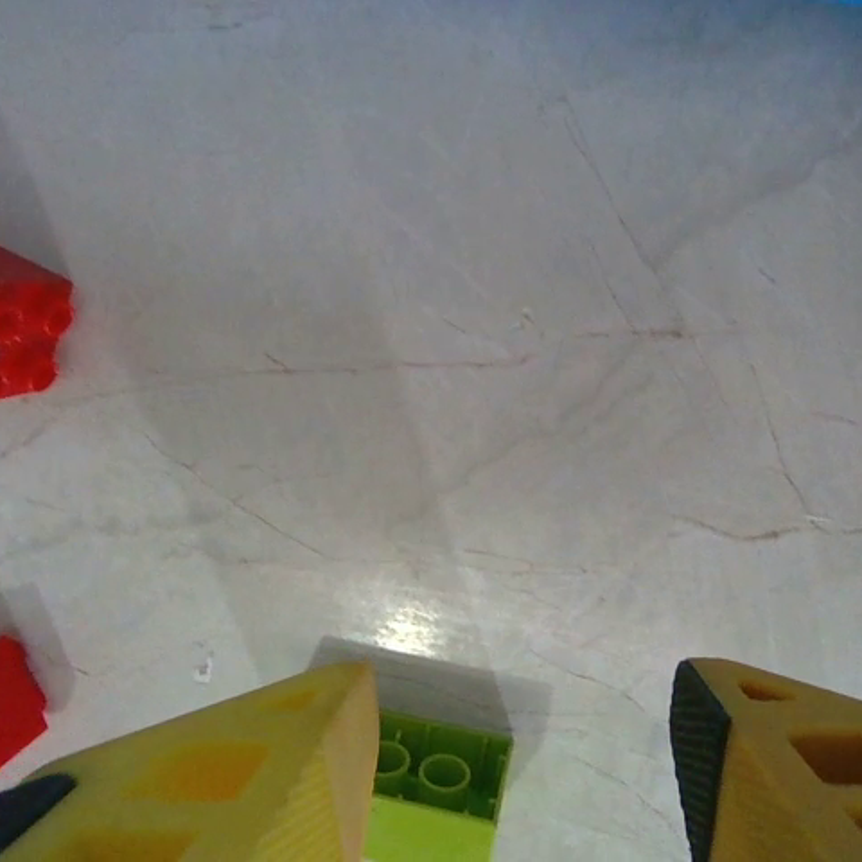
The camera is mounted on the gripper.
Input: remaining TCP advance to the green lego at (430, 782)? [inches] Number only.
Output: 2.0
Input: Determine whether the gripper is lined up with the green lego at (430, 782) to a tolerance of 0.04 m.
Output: No
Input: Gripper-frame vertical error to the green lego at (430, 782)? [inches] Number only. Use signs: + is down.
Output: 3.3
